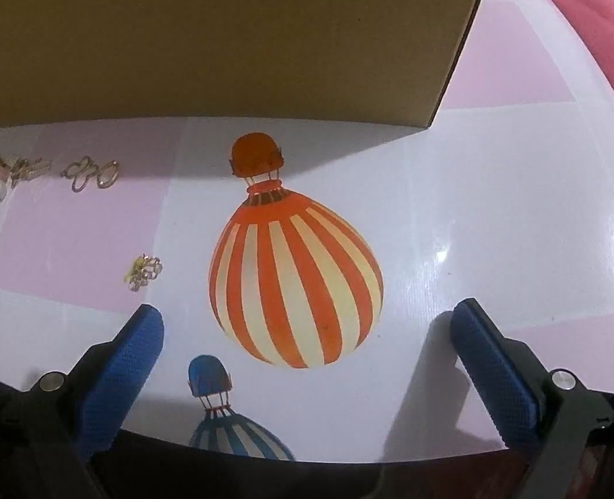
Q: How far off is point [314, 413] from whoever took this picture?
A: Close to 109 mm.
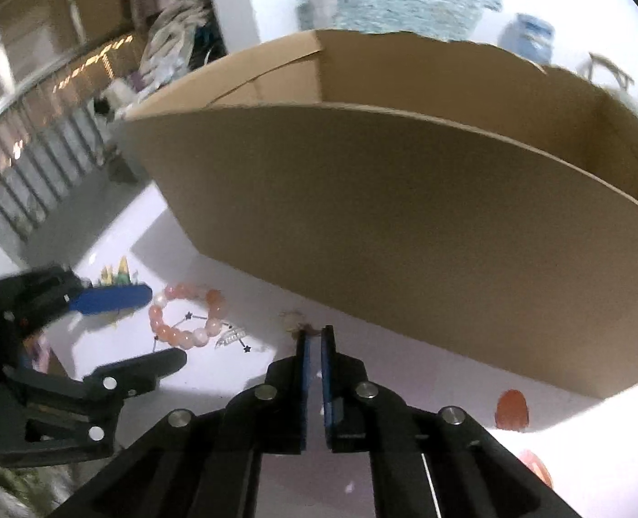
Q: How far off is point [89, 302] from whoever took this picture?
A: Close to 132 mm.
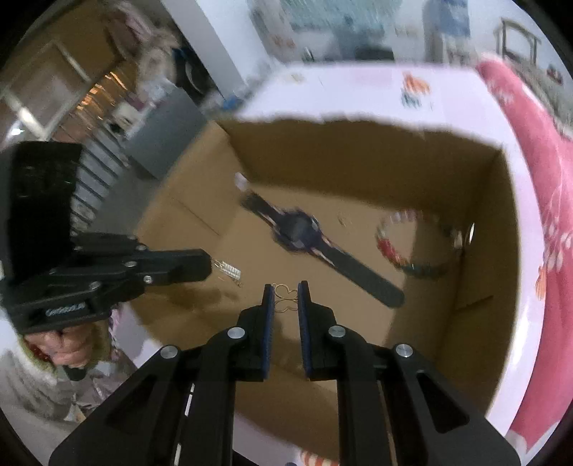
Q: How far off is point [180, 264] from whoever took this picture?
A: Close to 119 mm.
